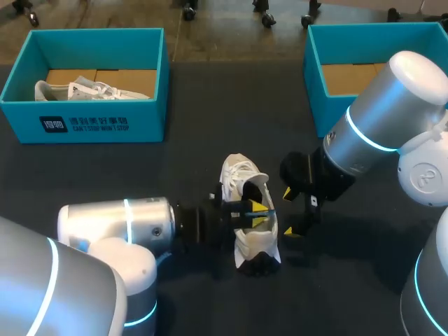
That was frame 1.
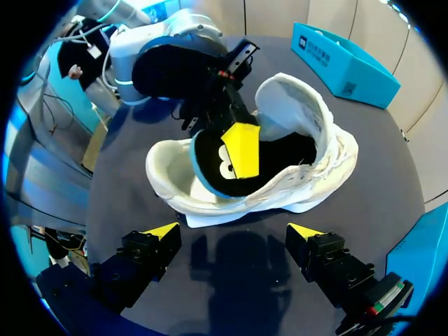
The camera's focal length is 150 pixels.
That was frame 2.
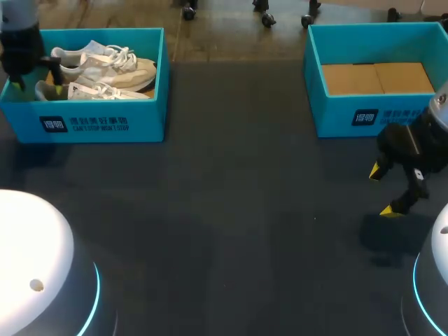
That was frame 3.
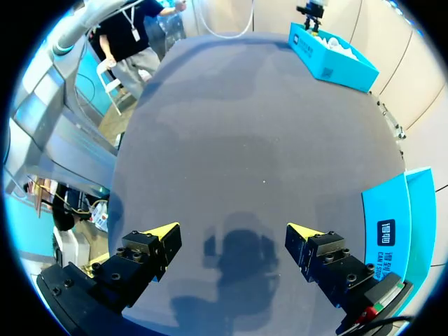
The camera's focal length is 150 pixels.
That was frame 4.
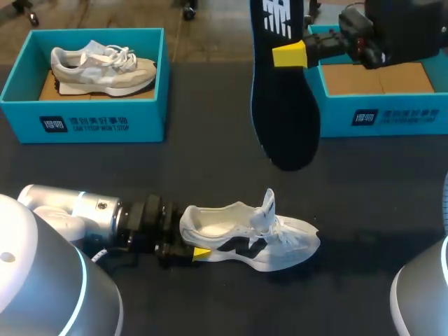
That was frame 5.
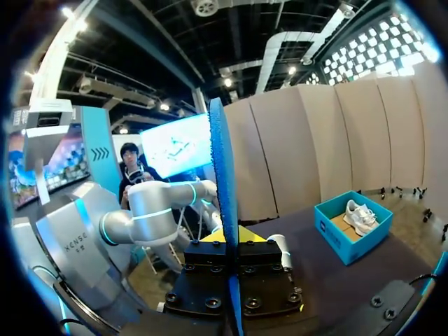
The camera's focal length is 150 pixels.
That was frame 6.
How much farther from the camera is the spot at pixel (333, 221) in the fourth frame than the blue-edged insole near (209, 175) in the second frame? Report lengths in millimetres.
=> 143 mm
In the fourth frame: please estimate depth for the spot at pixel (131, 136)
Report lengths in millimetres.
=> 351 mm
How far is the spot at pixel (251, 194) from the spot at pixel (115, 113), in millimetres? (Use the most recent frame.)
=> 5573 mm
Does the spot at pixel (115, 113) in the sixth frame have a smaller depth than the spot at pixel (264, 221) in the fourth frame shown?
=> No
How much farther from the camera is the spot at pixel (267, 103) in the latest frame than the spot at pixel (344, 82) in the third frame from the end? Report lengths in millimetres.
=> 1361 mm
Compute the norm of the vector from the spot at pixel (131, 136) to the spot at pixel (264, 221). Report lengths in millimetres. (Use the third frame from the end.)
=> 417 mm
